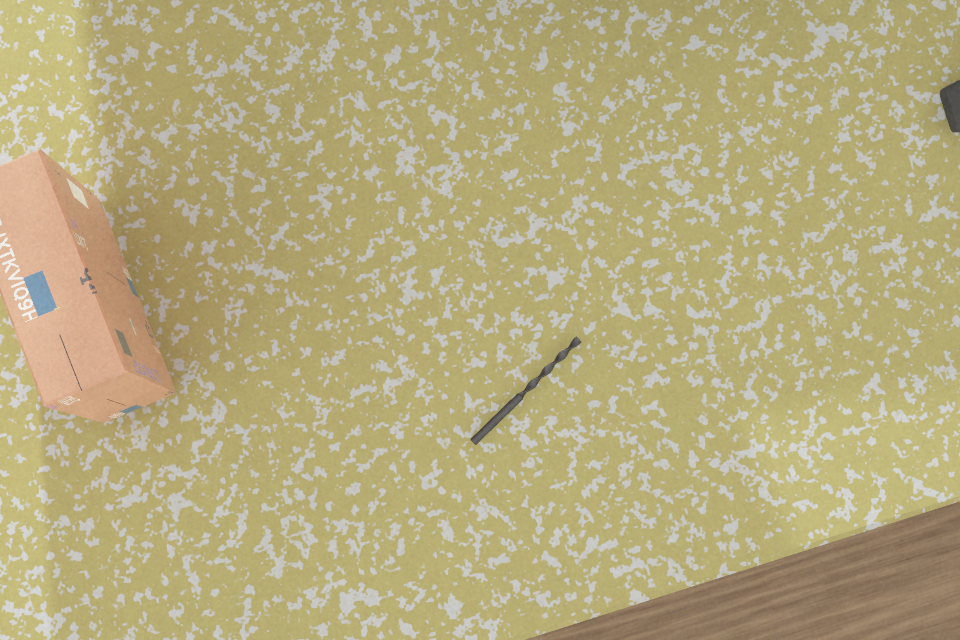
(1) The box located at (73, 296) vs the point at (954, 96), which is nearer the lens?
Solution: the box located at (73, 296)
(2) How far is the point at (396, 382) from me, looking through this camera?
Solution: ~0.590 meters
(3) If I drew a straight line from the point at (23, 253) to the box located at (73, 296), how long would it be?
Solution: ~0.021 meters
